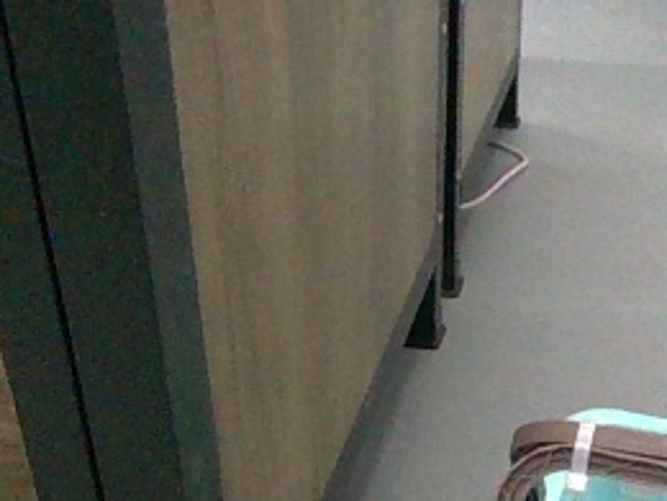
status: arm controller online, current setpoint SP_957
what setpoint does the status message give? SP_957
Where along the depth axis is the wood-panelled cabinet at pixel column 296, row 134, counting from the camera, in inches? 24.2
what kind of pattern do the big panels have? they have a streaky wood grain running up and down.
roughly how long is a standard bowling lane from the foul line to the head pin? it's 60 feet, or about 18.3 metres.
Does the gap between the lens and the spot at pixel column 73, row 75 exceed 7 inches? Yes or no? Yes
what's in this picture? it's a slightly blurry view along some wood-panelled furniture with dark frames and feet on a grey floor, with a pale cable poking out underneath and a brown strap-like thing bundled on something turquoise in the corner.
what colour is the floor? the floor is grey.
